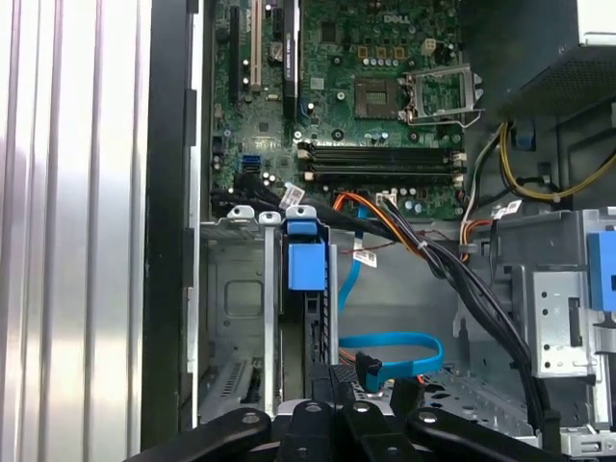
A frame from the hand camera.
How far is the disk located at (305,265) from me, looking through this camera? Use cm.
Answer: It's 21.7 centimeters away.
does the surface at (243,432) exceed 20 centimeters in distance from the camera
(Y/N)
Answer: N
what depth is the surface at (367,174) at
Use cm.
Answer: Around 34.0 centimeters.
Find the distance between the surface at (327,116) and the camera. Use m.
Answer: It's 0.369 meters away.
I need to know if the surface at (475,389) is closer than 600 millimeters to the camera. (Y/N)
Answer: Y
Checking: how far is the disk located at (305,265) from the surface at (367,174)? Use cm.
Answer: 15.2 centimeters or so.
